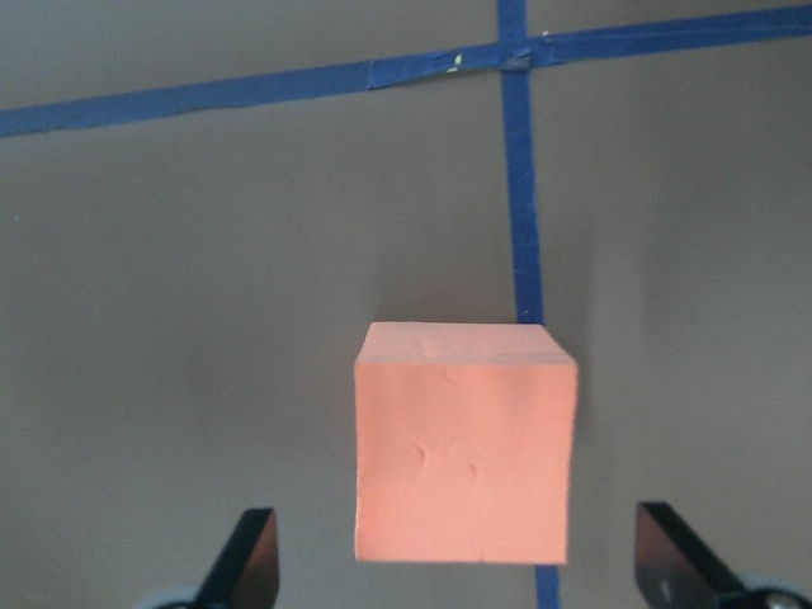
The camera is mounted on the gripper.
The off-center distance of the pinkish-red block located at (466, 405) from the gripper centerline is 0.4 cm right.
